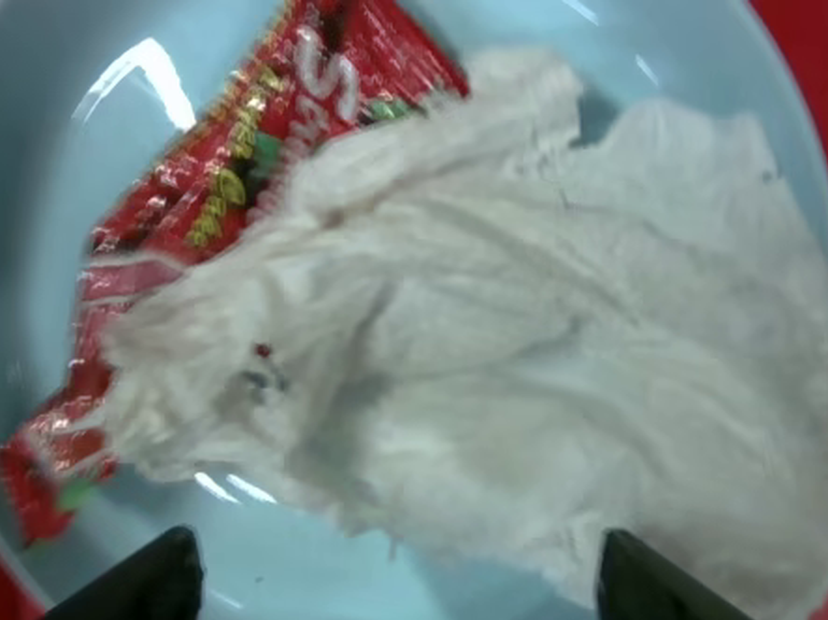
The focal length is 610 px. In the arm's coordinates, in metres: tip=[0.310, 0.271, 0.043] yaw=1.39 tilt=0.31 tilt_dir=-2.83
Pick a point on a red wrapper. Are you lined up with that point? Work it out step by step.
Red wrapper: pixel (348, 66)
Going straight down, the gripper lands at: (409, 515)
Error right in the picture ~ -0.015 m
Error up in the picture ~ 0.081 m
Picture right, in the arm's axes = (cos(yaw), sin(yaw)) = (cos(1.39), sin(1.39)) = (0.180, 0.984)
Picture up, in the arm's axes = (-sin(yaw), cos(yaw)) = (-0.984, 0.180)
Move = error right * picture right + error up * picture up = -0.015 * (0.180, 0.984) + 0.081 * (-0.984, 0.180) = (-0.082, 0.000) m
New position = tip + move = (0.310, 0.271) + (-0.082, 0.000) = (0.228, 0.271) m
Length of the move = sqrt((-0.082)**2 + 0.000**2) = 0.082 m
Lined up (within 0.02 m)? 0.082 >= 0.02, so no
